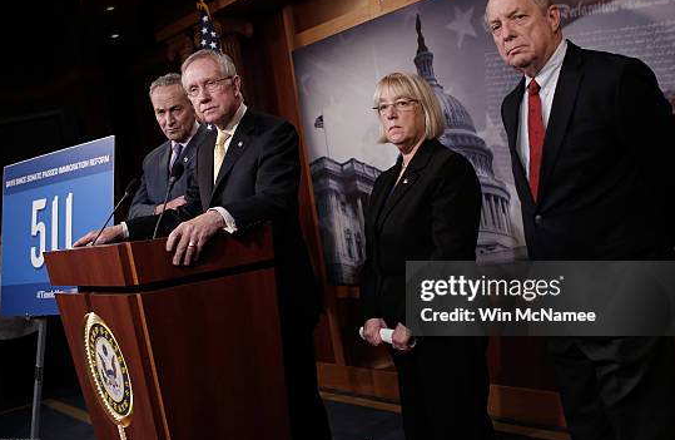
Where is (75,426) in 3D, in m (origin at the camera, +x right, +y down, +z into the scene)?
(-1.74, 1.38, 4.58)

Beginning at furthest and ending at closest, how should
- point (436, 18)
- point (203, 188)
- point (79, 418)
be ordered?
1. point (79, 418)
2. point (436, 18)
3. point (203, 188)

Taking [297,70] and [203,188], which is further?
[297,70]

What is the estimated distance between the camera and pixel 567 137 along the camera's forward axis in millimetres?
1689

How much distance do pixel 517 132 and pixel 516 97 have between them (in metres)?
0.10

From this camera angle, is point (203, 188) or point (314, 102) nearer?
point (203, 188)

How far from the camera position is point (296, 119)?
4.44m

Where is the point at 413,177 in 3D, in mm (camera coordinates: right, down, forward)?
(245, -137, 2202)

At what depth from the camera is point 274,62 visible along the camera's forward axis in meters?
4.50

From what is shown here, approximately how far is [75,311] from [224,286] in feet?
1.52

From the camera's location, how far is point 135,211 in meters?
2.90

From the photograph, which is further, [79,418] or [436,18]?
[79,418]

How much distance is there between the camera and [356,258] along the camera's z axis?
160 inches

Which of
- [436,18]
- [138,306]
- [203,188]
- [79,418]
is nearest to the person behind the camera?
[138,306]

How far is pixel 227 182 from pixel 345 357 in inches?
98.0

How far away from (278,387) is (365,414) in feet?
6.89

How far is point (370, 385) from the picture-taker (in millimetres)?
4129

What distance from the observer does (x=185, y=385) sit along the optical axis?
1599mm

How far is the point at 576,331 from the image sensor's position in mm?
1720

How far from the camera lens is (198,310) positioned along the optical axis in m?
1.63

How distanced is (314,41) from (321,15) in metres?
0.16

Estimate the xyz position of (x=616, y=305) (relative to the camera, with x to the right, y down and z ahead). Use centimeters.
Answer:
(68, 21, 166)

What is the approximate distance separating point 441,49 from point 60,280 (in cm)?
219
